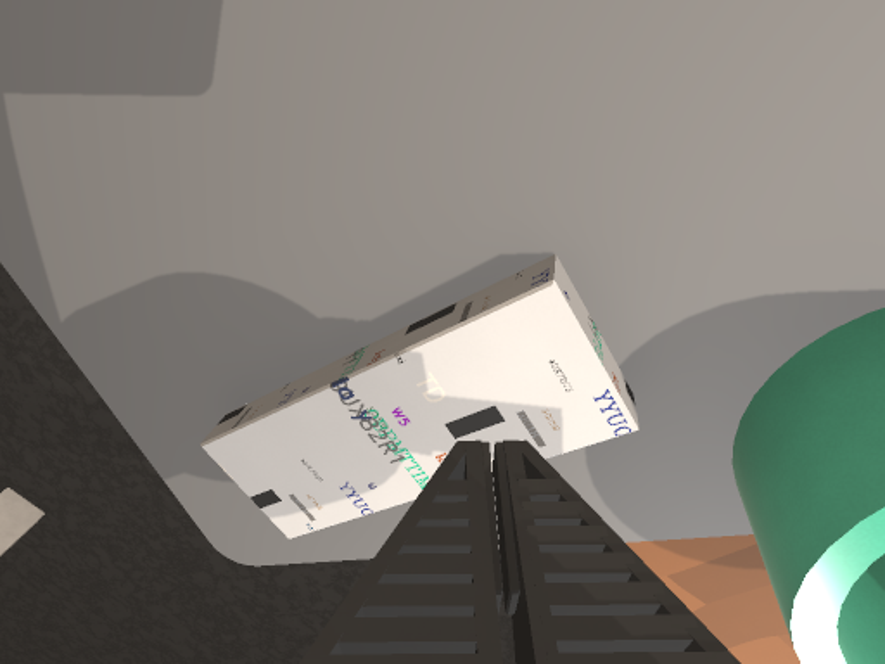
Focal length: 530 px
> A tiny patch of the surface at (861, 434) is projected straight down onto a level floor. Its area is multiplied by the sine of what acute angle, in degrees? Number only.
0
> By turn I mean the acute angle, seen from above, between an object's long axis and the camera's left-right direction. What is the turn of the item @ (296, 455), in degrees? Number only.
33
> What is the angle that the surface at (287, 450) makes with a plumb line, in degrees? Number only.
90
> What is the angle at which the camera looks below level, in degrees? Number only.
58
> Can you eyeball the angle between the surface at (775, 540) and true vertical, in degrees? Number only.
0
